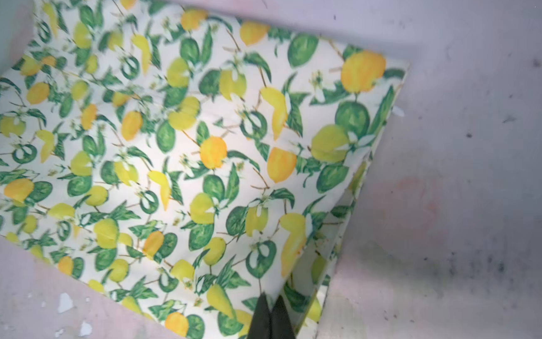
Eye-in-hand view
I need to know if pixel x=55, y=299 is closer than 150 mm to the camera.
No

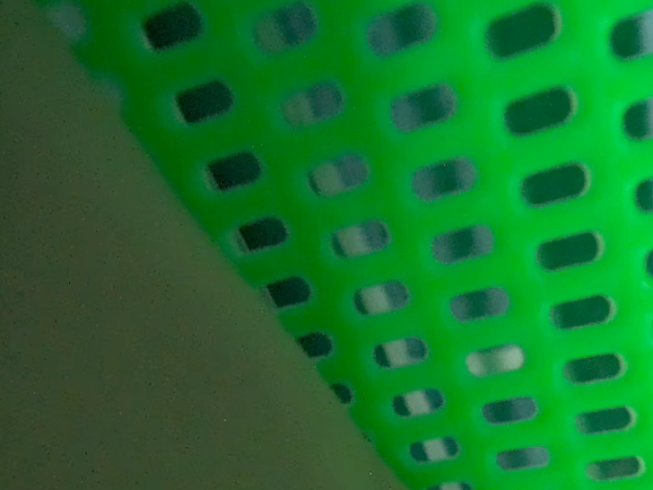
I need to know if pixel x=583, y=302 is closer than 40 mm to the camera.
No

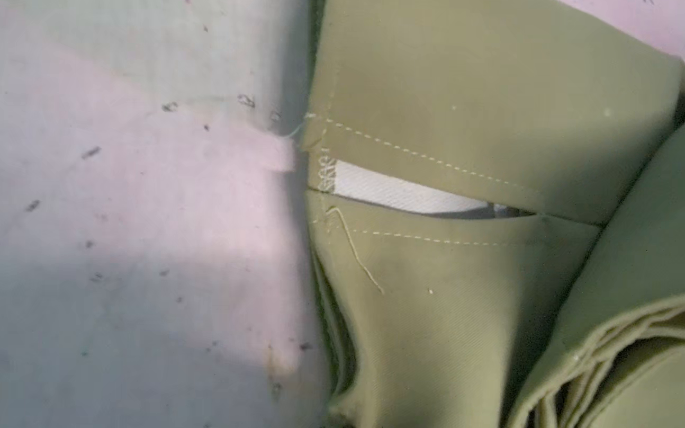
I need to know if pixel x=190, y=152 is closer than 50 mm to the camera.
No

